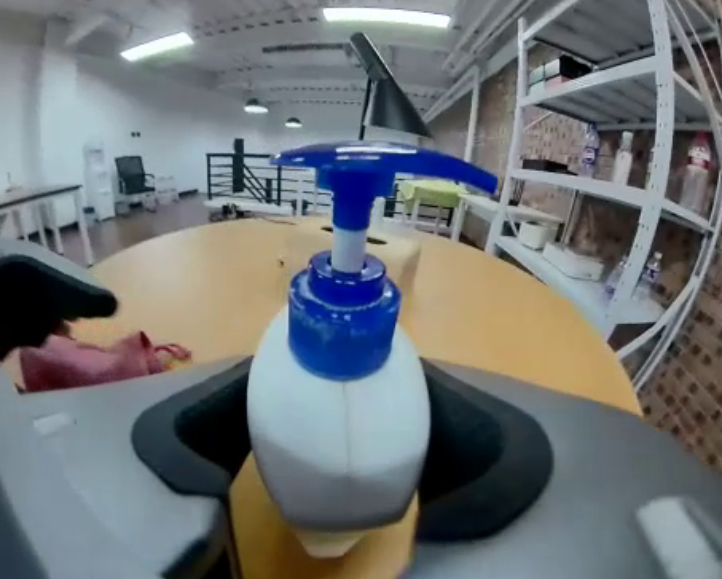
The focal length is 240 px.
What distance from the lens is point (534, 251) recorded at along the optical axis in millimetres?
1138

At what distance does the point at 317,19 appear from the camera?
188.9 centimetres

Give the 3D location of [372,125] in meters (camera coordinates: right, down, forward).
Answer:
(0.027, -0.311, 0.394)

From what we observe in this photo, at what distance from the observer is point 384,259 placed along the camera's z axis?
345 mm

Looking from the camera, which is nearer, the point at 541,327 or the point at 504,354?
the point at 504,354

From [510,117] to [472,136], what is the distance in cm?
82.7

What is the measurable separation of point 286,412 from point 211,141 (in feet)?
20.208

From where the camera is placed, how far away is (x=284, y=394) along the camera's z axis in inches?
3.16

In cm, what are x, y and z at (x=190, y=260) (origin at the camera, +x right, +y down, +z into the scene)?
(-34.5, -4.6, 42.0)

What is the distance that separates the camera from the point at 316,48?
2.469m

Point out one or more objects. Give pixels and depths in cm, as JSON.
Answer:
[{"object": "bottle", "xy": [337, 399], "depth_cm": 8.0}]

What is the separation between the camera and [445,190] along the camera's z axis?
2.186 meters

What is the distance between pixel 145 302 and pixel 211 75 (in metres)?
6.186

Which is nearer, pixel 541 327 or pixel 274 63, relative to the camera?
pixel 541 327

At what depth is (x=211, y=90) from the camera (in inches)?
138.44

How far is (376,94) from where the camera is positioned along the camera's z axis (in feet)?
1.246

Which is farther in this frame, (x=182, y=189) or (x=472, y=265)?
(x=182, y=189)

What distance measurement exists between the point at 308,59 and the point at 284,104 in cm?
191.9
